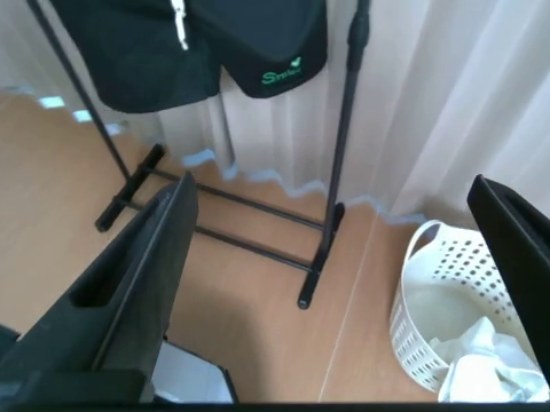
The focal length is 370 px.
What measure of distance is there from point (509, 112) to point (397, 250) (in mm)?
627

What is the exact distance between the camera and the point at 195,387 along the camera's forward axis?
2.747ft

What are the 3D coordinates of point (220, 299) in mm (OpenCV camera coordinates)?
(-175, 302, 1212)

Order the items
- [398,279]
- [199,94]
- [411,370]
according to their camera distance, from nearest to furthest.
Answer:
[199,94] < [411,370] < [398,279]

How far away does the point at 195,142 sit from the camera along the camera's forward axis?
1.468 metres

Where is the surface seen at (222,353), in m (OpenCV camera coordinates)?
(-0.156, 0.442, 1.121)

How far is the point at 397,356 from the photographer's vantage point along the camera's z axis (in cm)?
107.6

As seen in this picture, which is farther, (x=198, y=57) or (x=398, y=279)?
(x=398, y=279)

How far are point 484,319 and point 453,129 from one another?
0.494 meters

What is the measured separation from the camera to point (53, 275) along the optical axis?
125.7 centimetres

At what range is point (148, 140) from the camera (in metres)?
1.577

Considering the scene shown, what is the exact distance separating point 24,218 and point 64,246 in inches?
8.28

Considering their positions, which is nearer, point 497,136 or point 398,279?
point 497,136

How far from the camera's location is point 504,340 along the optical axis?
2.833 ft

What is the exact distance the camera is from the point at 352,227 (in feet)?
4.463

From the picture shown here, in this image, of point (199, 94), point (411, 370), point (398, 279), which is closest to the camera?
point (199, 94)

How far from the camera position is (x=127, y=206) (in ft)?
4.620

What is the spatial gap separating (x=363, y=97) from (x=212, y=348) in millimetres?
846

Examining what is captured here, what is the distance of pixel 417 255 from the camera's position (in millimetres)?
947

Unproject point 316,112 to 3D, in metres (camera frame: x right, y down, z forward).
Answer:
(0.128, -0.287, 1.129)

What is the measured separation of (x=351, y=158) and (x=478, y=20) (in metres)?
0.544

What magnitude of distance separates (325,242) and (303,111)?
42.3cm

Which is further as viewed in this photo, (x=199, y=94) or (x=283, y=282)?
(x=283, y=282)
